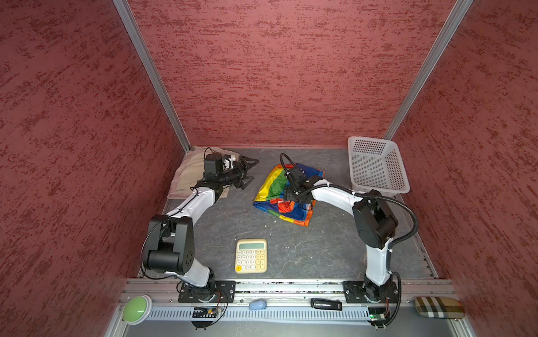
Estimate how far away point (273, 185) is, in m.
1.00
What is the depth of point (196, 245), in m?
0.87
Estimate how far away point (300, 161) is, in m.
1.19
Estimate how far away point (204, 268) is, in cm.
63.6
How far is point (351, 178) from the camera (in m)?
0.98
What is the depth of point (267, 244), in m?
0.86
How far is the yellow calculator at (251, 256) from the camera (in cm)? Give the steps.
Edge pixels: (235, 256), (267, 256)
Real size ≈ 12.9 cm
Size in pixels = 267 − 235 = 32 px
Focal length ≈ 200 px
Distance from the camera = focal length × real size / size in pixels = 200 × 12.9 / 32 = 80.6 cm
